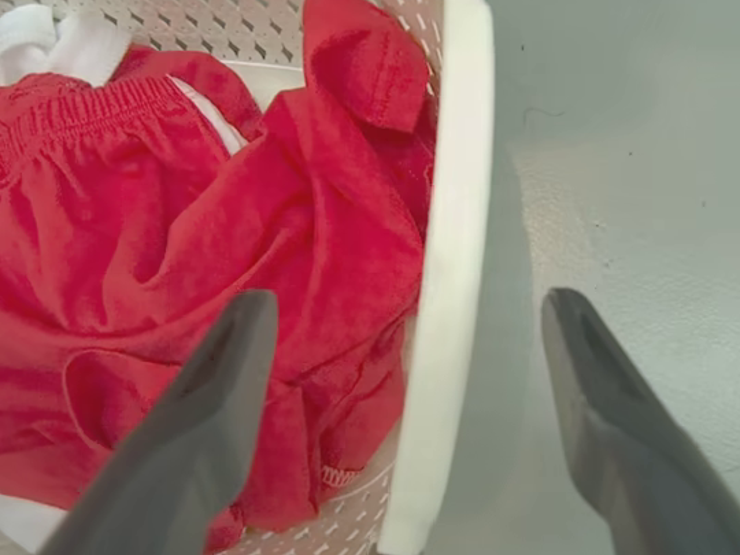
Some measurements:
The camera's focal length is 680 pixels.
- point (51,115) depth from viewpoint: 0.239 m
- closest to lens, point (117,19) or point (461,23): point (461,23)
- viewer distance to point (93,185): 0.241 m
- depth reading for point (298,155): 0.246 m
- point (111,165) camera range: 0.240 m
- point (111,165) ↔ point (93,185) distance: 0.009 m
